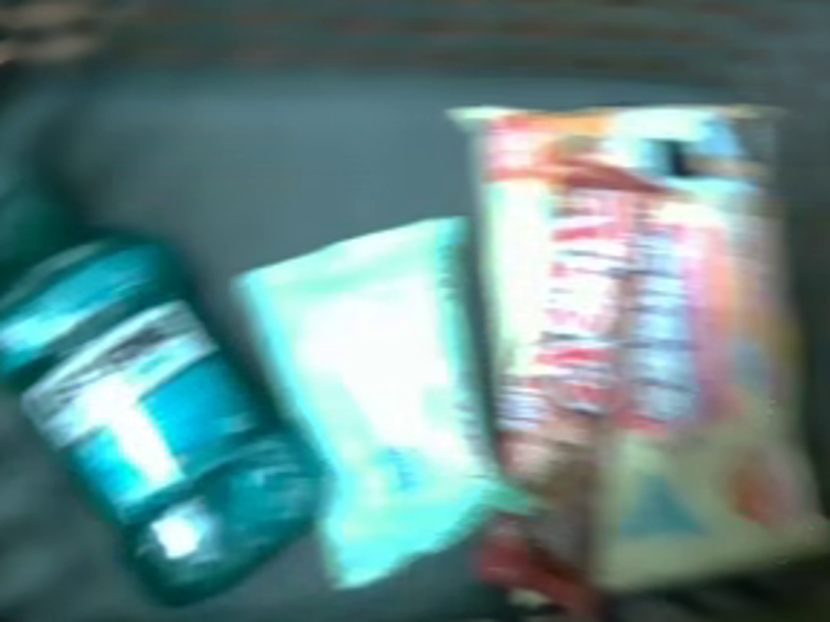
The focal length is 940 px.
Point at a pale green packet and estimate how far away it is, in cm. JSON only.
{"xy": [378, 395], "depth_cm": 36.7}
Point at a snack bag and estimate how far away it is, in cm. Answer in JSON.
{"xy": [644, 335], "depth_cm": 38.2}
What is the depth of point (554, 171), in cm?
39.6
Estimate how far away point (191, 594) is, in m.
0.334
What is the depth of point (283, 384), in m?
0.373
